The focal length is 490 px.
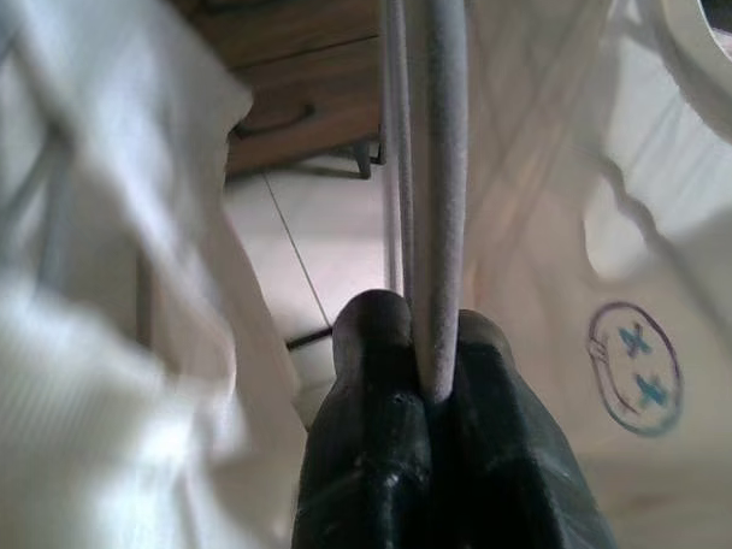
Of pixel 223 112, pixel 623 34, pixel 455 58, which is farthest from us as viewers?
pixel 223 112

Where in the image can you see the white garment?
[583,231]

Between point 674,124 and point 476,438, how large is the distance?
9.47 inches

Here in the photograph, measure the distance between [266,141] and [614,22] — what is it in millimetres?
650

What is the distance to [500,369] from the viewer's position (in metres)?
0.068

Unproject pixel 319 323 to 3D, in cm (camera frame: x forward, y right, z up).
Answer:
(83.9, -7.9, -8.3)

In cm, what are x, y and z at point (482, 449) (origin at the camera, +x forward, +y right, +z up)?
(6.0, 1.4, -2.2)

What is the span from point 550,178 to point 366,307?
0.275 meters

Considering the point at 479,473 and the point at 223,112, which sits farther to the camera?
the point at 223,112

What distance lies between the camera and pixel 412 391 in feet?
0.213

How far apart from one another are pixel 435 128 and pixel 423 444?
38 mm

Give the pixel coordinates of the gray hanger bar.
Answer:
[438, 170]

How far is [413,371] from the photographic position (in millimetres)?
67

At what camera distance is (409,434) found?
0.196ft

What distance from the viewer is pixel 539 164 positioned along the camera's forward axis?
32.5 cm

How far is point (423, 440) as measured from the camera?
0.061 meters

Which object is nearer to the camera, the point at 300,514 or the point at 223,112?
the point at 300,514

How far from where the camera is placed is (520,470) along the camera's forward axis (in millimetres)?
57

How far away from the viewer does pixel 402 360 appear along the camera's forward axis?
0.069 metres
